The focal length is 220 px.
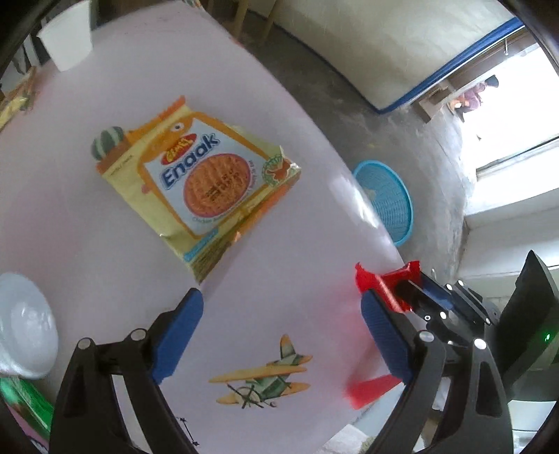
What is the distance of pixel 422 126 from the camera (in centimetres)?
125.3

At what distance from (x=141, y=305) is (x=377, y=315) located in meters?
0.14

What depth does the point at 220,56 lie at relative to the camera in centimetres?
16.7

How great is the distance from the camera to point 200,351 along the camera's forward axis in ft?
0.40

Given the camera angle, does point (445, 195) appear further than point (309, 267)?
Yes

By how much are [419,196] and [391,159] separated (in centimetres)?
27.8

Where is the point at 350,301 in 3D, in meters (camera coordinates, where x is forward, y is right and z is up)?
(0.171, 0.061, -0.056)

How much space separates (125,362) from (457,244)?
1751 mm

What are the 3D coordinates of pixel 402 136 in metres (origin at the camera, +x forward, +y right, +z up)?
(1.078, 0.770, 0.615)

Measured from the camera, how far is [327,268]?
16.8 cm

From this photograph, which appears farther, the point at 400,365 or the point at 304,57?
the point at 304,57

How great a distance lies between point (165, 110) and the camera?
0.447 ft

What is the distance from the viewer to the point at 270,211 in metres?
0.16

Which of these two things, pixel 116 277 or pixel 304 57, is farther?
pixel 304 57

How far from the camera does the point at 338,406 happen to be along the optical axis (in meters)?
0.15

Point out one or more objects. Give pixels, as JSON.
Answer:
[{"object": "white bowl", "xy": [21, 332]}]

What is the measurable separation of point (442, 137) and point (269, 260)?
7.046 feet

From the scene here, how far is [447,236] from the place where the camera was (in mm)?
1109
